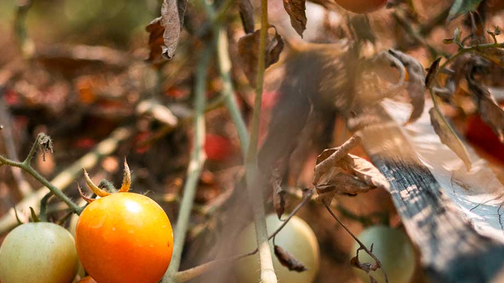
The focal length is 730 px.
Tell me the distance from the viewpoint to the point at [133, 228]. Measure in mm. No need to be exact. 320 millimeters
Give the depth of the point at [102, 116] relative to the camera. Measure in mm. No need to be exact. 544 millimeters
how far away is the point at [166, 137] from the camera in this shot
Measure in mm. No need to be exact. 535 millimeters
